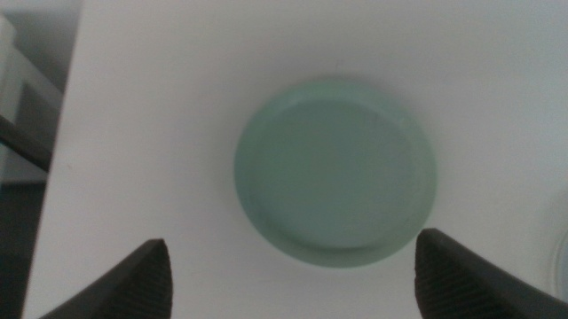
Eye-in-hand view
<question>Which side of the dark bar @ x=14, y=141 do I put my fingers on to slide it farther from the gripper, left or right, in the camera view?</question>
<answer>right</answer>
<question>Say the dark bar is blown leftward. Does it drift toward the edge or the middle of the image?</question>
<answer>the edge</answer>
